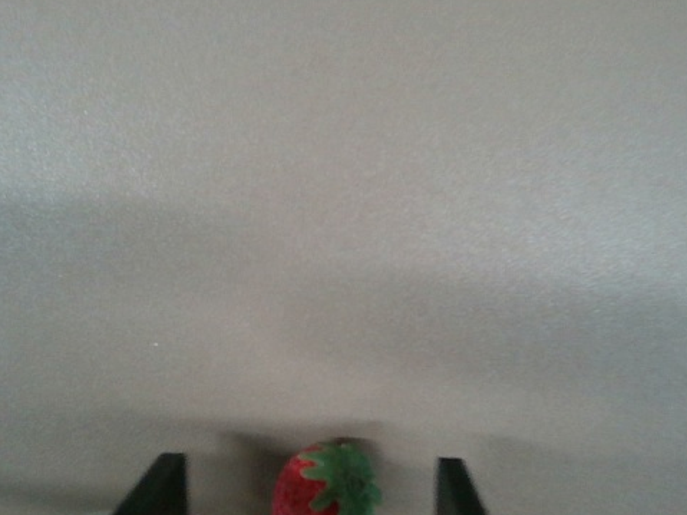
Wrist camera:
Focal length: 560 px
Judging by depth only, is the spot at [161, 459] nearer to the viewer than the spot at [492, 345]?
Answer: yep
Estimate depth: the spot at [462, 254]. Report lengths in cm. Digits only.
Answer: 17.6
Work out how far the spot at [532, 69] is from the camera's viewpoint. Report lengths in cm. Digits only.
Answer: 17.5
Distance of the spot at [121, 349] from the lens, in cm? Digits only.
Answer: 17.0
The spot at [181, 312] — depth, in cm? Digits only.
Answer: 17.1
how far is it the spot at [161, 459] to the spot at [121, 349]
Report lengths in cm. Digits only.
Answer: 4.1
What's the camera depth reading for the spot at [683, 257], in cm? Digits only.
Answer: 18.0
